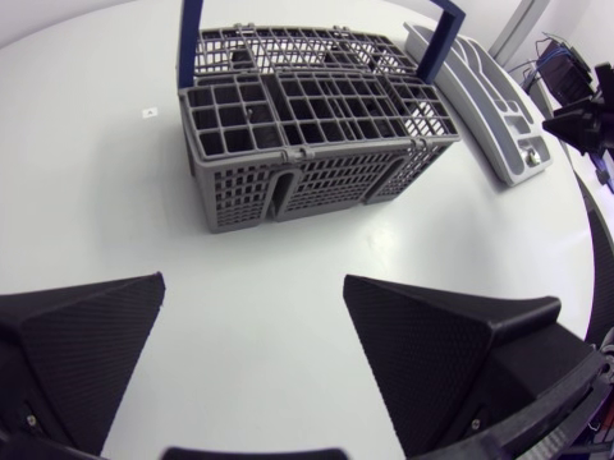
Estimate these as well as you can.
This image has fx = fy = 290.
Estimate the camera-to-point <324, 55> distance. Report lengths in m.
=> 0.22 m
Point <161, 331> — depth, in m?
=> 0.21 m
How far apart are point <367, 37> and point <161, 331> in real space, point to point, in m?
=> 0.34 m
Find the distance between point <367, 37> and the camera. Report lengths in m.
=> 0.25 m
